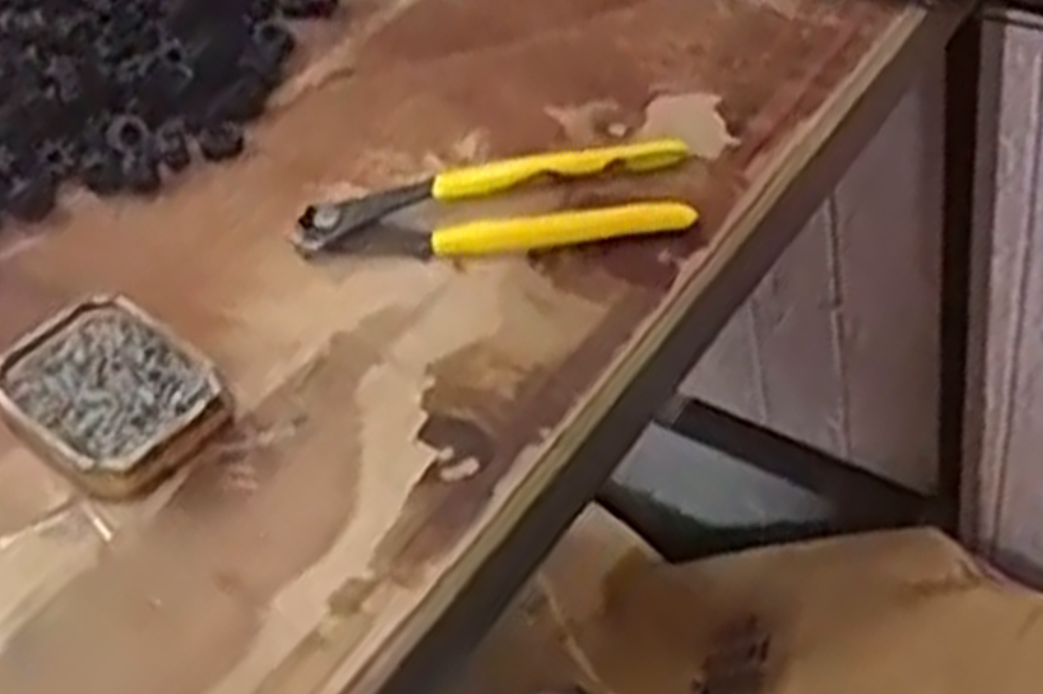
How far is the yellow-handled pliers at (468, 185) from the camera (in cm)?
63.0
